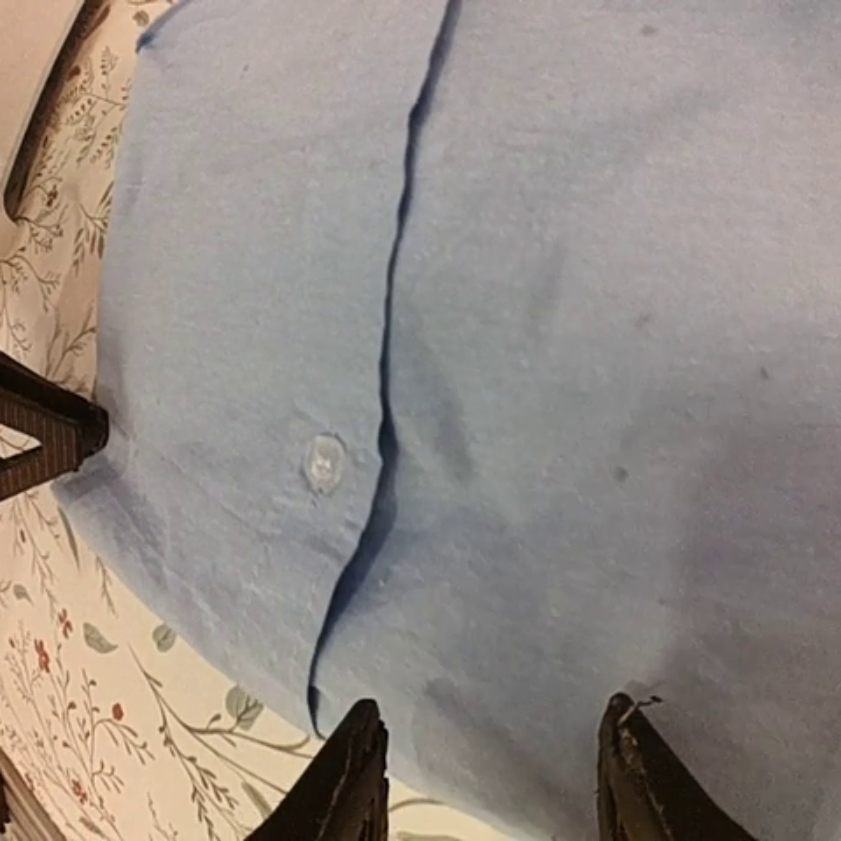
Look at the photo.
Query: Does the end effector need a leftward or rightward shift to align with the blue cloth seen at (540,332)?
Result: right
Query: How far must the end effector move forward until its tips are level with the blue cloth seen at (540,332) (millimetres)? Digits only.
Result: 51
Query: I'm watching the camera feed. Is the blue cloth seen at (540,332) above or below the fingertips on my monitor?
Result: above
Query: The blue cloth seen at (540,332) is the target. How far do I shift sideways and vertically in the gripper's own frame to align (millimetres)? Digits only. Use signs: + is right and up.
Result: (10, 52)
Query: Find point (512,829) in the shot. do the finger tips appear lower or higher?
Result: higher
